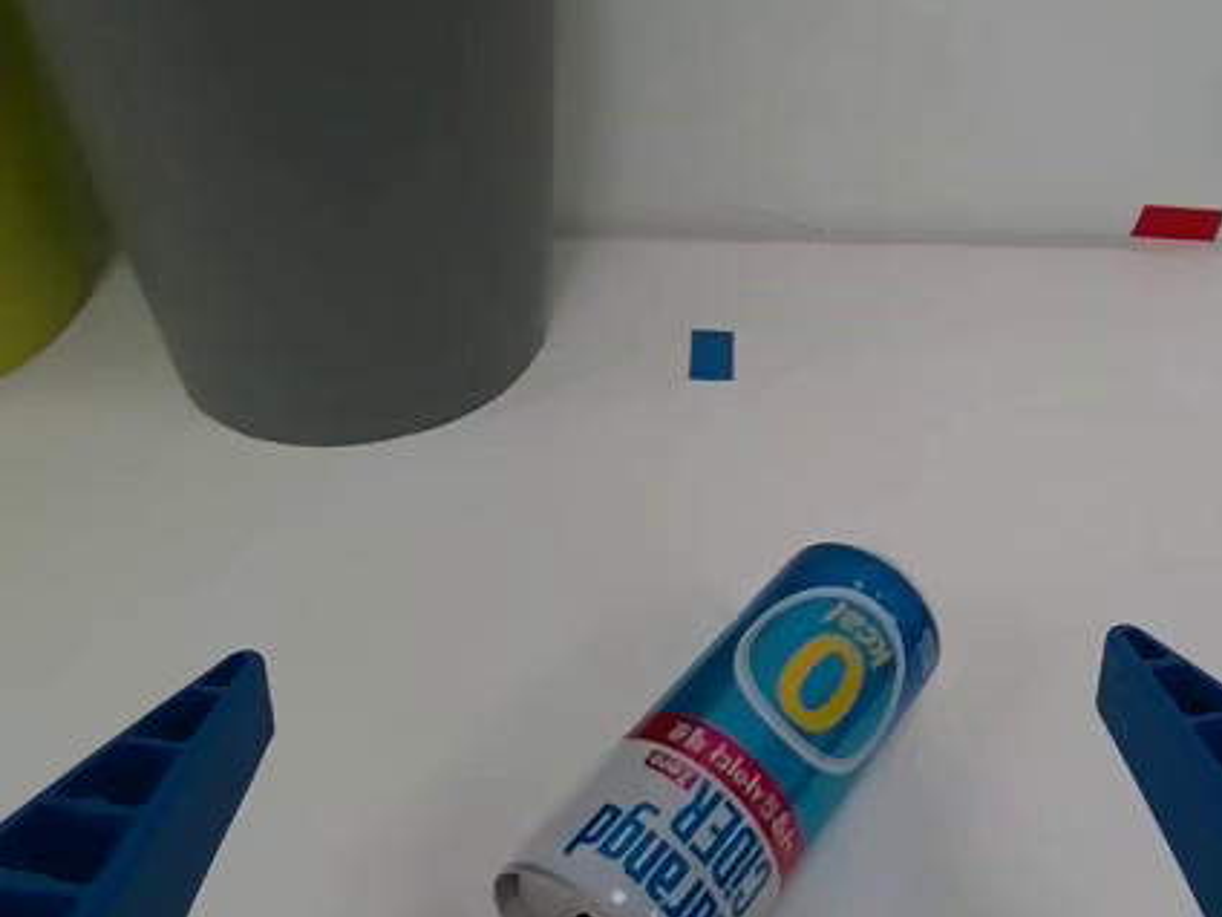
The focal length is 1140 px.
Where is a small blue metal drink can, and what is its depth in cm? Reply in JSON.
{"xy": [724, 788], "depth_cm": 26.1}
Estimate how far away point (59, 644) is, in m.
0.355
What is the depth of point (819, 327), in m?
0.517
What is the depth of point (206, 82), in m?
0.343
